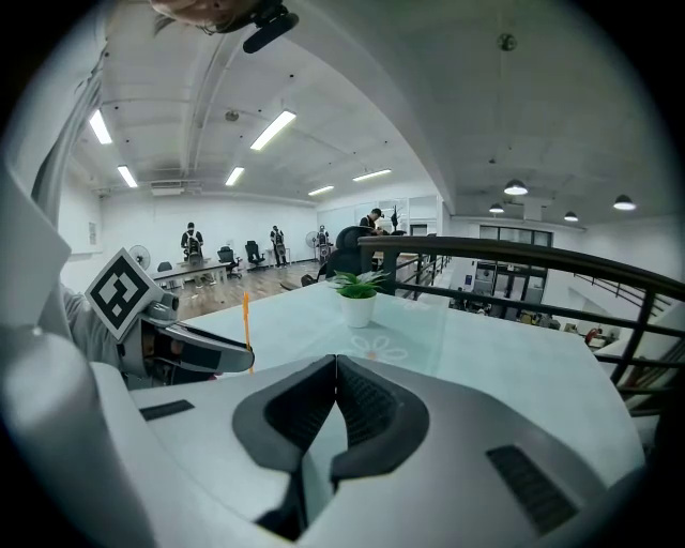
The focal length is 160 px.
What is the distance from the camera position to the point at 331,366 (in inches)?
3.80

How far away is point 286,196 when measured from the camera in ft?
18.139

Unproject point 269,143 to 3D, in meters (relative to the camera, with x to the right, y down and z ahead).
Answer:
(-1.729, -3.223, 3.041)

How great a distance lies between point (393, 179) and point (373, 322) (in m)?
5.245

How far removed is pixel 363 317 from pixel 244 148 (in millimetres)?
4804

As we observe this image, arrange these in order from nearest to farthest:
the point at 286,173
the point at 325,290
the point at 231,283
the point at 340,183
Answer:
the point at 325,290, the point at 231,283, the point at 286,173, the point at 340,183

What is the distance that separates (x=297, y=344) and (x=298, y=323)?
0.103m

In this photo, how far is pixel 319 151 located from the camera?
3.627 meters

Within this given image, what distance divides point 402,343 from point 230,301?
11.002 ft

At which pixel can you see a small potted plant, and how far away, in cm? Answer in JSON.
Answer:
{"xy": [356, 294], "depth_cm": 44.2}

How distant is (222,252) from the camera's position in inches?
172.10

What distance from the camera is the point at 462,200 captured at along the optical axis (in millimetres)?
4402

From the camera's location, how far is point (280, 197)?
214.09 inches

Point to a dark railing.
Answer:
[514, 258]

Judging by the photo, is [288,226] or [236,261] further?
[288,226]

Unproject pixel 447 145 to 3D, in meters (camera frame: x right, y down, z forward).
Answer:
(2.201, -2.727, 2.393)

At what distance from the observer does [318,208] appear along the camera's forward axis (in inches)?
240.65

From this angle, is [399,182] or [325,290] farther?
[399,182]

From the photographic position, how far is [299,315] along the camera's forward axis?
1.751ft
